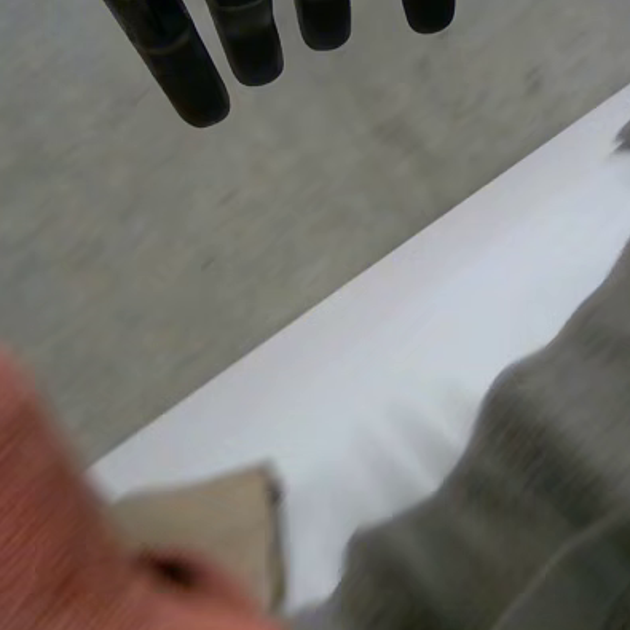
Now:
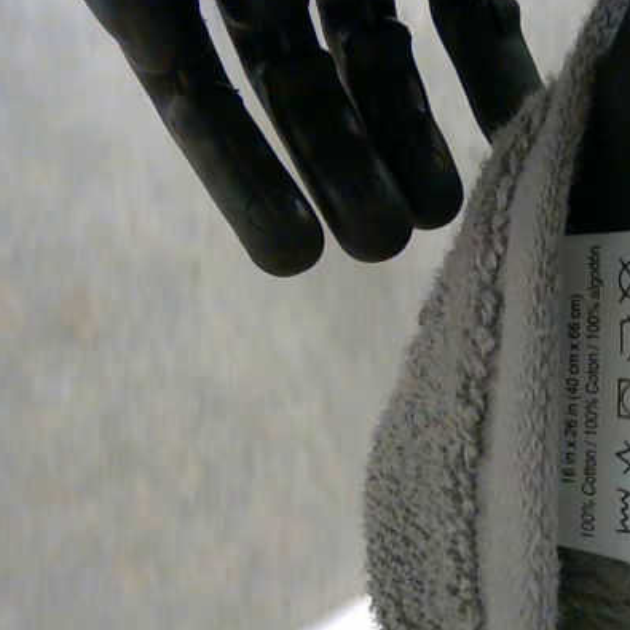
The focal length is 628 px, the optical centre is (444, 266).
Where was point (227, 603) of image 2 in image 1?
[186, 303]
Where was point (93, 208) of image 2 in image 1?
out of view
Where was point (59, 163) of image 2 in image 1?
out of view
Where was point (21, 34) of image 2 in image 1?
out of view
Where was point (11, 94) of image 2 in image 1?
out of view
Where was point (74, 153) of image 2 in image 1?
out of view
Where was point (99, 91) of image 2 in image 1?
out of view
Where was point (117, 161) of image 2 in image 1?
out of view
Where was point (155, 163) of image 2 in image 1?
out of view
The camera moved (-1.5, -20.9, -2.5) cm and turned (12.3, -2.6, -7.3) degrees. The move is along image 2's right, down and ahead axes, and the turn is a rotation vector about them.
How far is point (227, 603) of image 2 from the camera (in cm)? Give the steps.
Match in image 1: (186, 303)
Lens distortion: small
With the camera's turn undone = (186, 303) rotated by (-12.3, 2.6, 7.3) degrees = (200, 407)
Shift in y = 407 − 603 = -196 px
Pixels from centre = 407 − 266 = 141 px
Depth = (focal length × move down − pixels from centre × move ahead) / shift = (628 × (-20.9) − 141 × (-2.5)) / (-196) = (-13125.2 − (-352.5)) / (-196) = -12772.7 / (-196) = 65.2 cm
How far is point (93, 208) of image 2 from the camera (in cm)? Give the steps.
Match in image 1: out of view, so can't triangulate
Depth ≈ 60.3 cm
